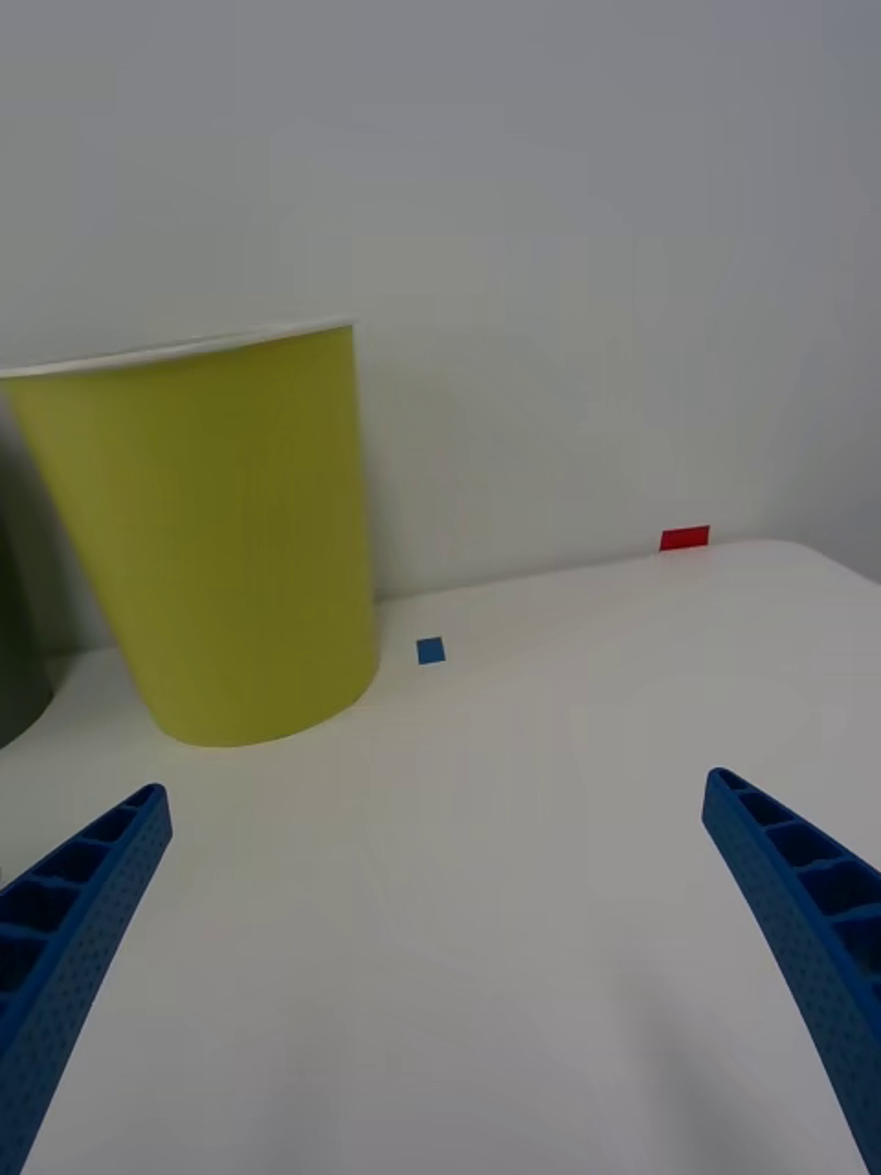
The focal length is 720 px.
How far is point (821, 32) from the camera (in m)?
0.48
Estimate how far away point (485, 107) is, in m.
0.48
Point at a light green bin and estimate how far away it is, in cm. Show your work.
Position in the image: (221, 551)
Opposite edges: (83, 563), (366, 522)
Size in pixels = √((366 − 83)² + (563 − 522)²) = 286 px
Real size ≈ 16.3 cm
Depth = focal length × real size ÷ size in pixels = 720 × 16.3 ÷ 286 = 41.0 cm
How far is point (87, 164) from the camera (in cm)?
47.0
